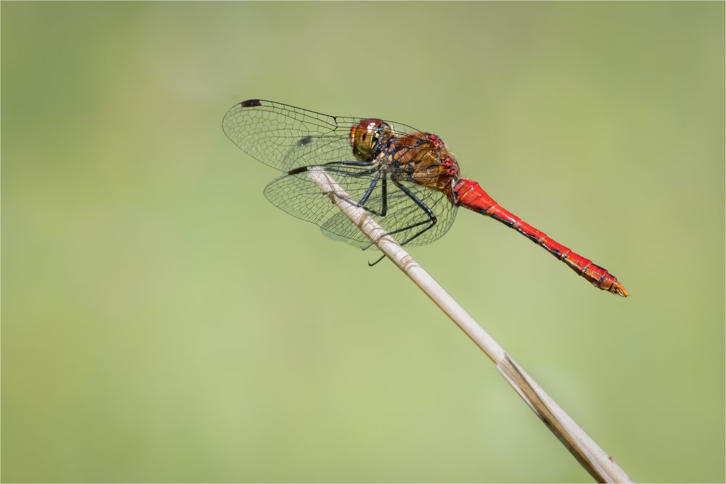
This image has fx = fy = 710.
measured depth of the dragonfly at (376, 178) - 7.8 cm
